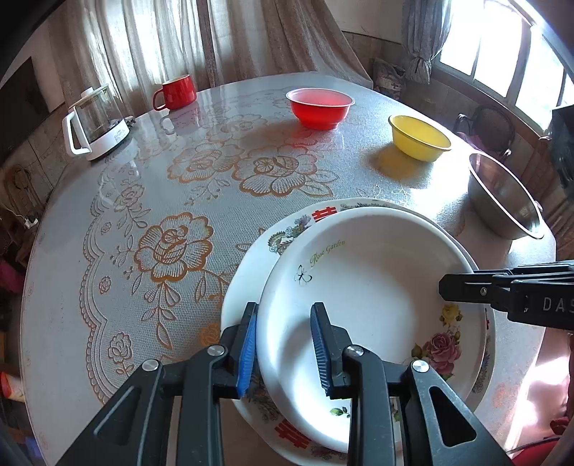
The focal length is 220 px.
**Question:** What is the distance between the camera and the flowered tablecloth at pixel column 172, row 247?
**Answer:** Roughly 20.1cm

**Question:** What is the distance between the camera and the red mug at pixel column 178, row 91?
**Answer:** Roughly 41.0cm

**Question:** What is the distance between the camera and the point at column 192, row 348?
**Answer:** Roughly 14.8cm

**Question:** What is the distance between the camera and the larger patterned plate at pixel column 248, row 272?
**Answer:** Roughly 13.8cm

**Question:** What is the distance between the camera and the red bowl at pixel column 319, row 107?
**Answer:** Roughly 27.1cm

